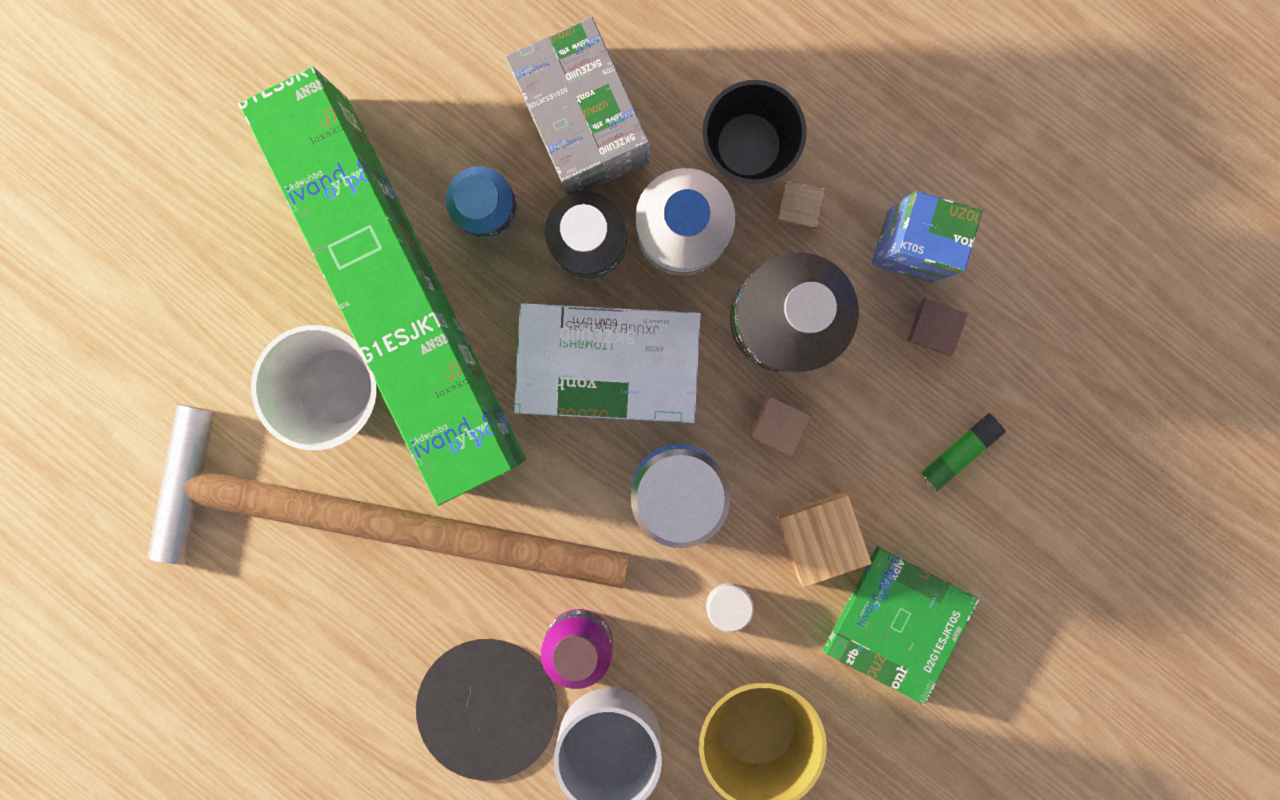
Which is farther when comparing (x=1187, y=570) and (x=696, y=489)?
(x=1187, y=570)

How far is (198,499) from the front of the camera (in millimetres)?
1740

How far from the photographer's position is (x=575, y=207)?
5.276 ft

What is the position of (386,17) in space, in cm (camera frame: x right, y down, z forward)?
(-18.0, -27.1, 175.9)

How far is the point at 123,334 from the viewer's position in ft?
5.780

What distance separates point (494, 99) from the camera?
175.9 cm

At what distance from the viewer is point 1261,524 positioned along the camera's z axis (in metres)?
1.761

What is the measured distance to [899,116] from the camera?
1.759 m

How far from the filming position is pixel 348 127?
5.301ft

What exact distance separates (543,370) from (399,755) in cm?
30.2

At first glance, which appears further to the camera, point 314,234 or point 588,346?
point 588,346

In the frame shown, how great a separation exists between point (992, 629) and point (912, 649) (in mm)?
66

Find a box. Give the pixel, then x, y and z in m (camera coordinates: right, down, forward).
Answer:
(607, 363), at (-0.022, -0.025, 1.690)

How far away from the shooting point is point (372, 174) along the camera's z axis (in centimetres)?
162.4

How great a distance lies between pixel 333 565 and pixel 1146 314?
0.605 metres

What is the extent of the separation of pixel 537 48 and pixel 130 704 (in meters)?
0.559

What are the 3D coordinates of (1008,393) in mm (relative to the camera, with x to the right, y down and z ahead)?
(262, -5, 1761)
